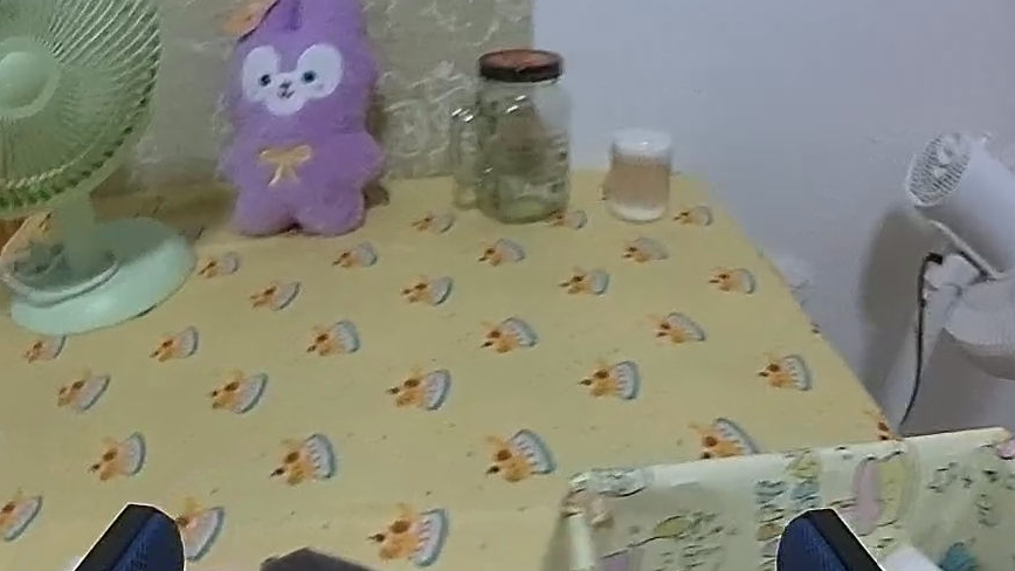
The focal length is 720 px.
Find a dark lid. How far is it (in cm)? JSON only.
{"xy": [519, 64], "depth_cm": 55.9}
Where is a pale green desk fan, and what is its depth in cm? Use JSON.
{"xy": [13, 48], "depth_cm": 34.8}
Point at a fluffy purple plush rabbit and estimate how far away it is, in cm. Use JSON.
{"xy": [298, 159], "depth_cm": 58.0}
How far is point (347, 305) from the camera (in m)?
0.516
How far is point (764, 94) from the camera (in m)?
0.694
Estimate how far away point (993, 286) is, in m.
0.622
